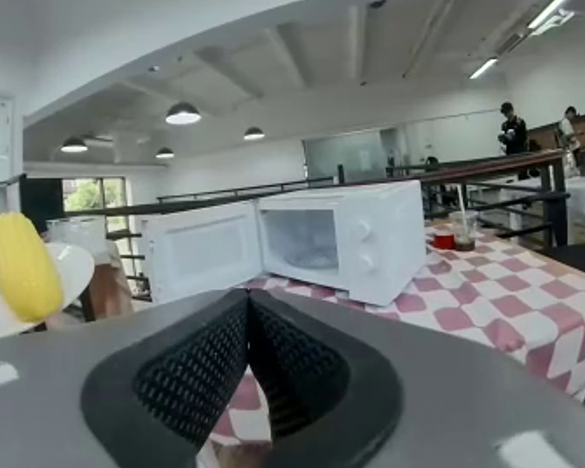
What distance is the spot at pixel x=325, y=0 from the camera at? 1234 millimetres
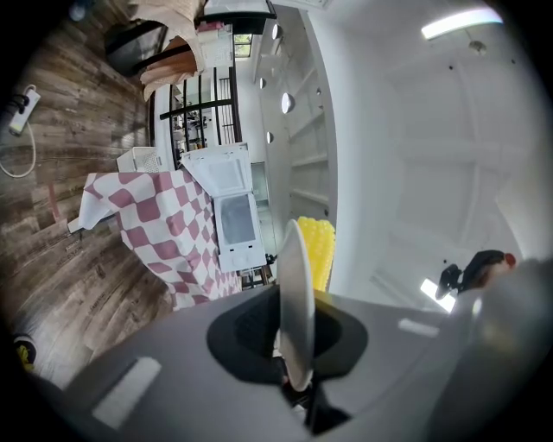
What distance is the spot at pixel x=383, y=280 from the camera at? 2467 millimetres
